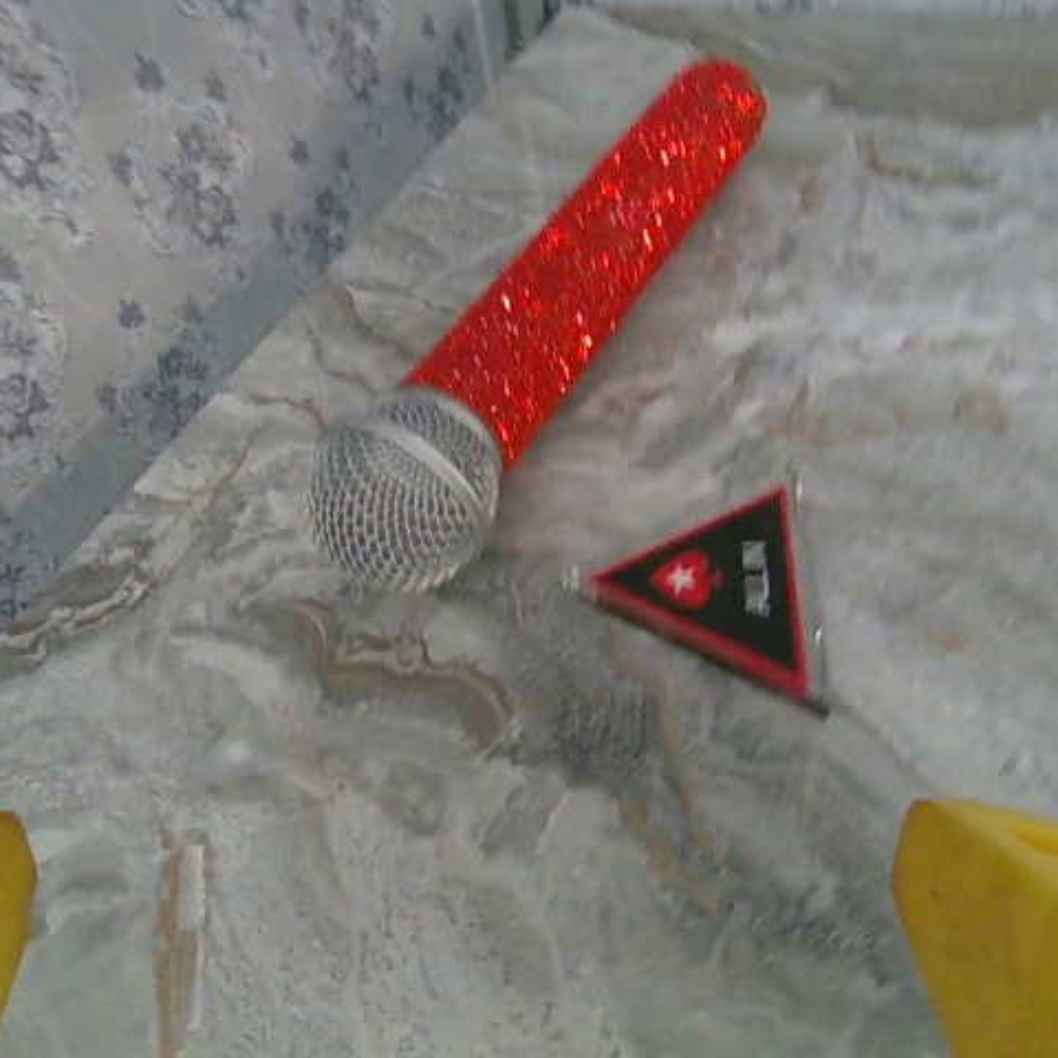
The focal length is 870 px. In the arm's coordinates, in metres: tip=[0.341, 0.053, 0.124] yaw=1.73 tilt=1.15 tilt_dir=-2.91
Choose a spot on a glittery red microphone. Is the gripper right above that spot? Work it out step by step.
Glittery red microphone: at (545, 309)
Where the gripper would land: (546, 1034)
Offset right in the image: about 0.017 m
Offset up in the image: about 0.174 m
Image right, in the arm's axes = (cos(yaw), sin(yaw)) = (cos(1.73), sin(1.73)) = (-0.159, 0.987)
Image up, in the arm's axes = (-sin(yaw), cos(yaw)) = (-0.987, -0.159)
Move = offset right * image right + offset up * image up = 0.017 * (-0.159, 0.987) + 0.174 * (-0.987, -0.159) = (-0.174, -0.011) m
Target = tip + move = (0.341, 0.053) + (-0.174, -0.011) = (0.167, 0.042) m
Distance to move = sqrt((-0.174)^2 + (-0.011)^2) = 0.174 m
Lined up (within 0.02 m)? 0.174 >= 0.02, so no
